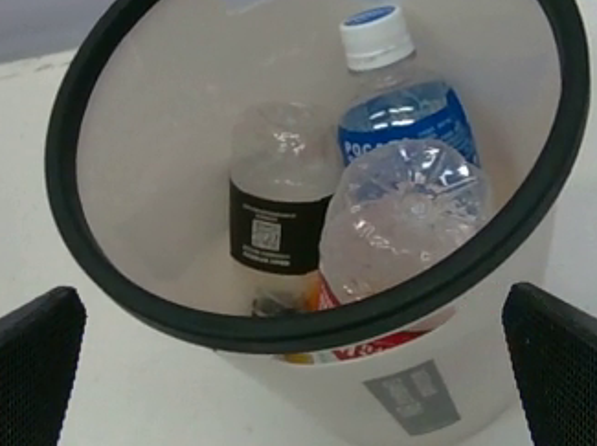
Lateral offset direction of the white bin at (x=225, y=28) relative to the TCP: left or right?
left
If the end effector travels 12 inches straight along where it's pointed, does it stop short of the white bin? (Y/N)
N
How far forward of the tool tip is the blue-labelled bottle, along the tool axis? Report lengths in inches. No need to be exact.
7 inches
